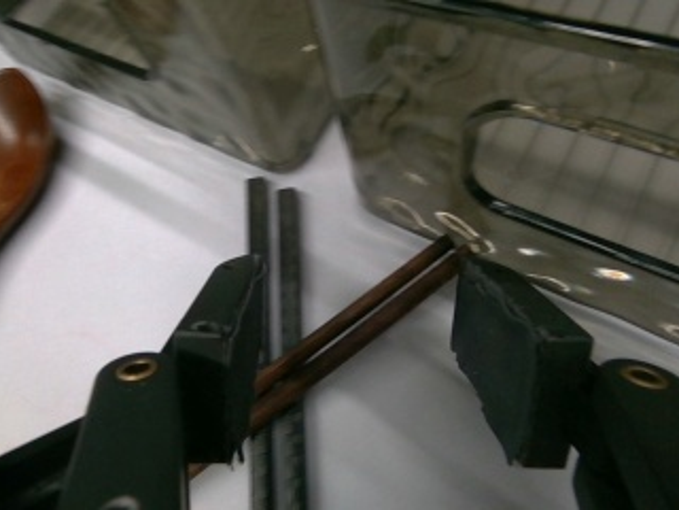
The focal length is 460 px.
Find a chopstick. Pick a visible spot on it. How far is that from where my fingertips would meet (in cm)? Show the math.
Where the fingertips would meet: at (350, 282), depth ≈ 11.2 cm
Chopstick: at (399, 292), depth ≈ 12.0 cm
Ahead = object depth − fingertip depth = 12.0 − 11.2 = 0.8 cm
Right of the fingertips ≈ 1.4 cm
Down from the fingertips ≈ 0.3 cm
Straight-line distance = √(ahead² + right² + down²) = √(0.8² + 1.4² + 0.3²) = 1.6 cm
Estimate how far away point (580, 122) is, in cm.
6.6
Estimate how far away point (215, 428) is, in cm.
6.9
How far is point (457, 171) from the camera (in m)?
0.09
